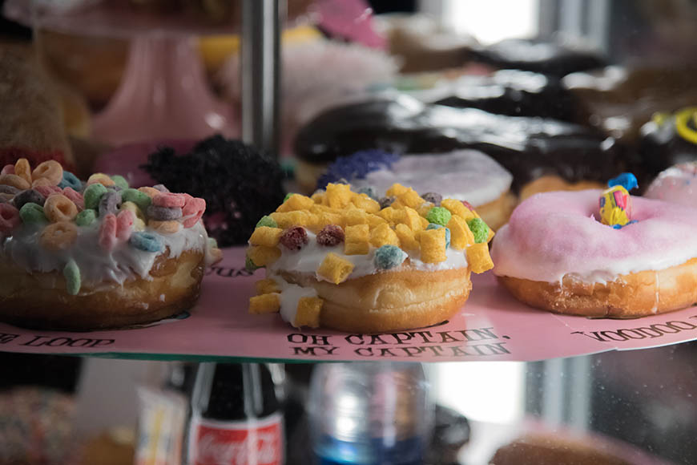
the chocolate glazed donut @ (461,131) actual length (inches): 6.4
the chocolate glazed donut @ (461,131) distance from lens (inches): 24.9
